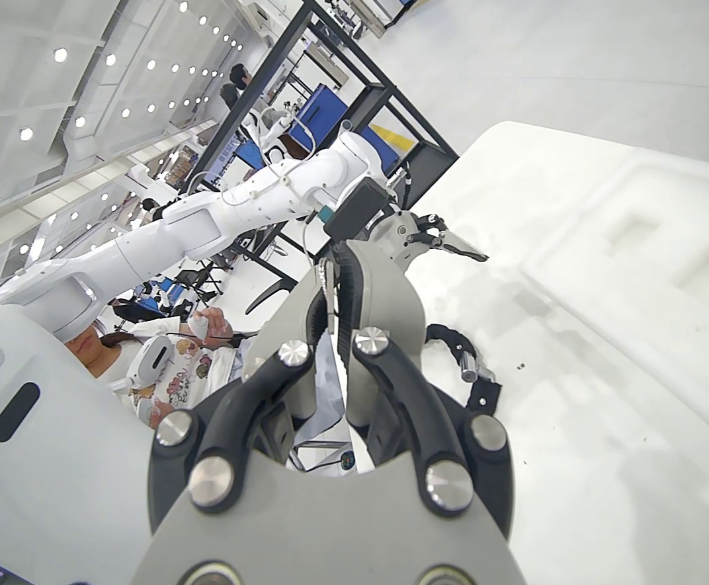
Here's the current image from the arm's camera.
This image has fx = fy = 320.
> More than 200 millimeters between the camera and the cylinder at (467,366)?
yes
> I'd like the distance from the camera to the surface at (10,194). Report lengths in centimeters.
364.4 centimeters
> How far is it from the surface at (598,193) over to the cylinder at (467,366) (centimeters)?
27.2 centimeters
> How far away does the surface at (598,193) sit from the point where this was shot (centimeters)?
38.0 centimeters
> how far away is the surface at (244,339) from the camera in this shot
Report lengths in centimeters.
103.2 centimeters
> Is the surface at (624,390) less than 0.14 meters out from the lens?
no
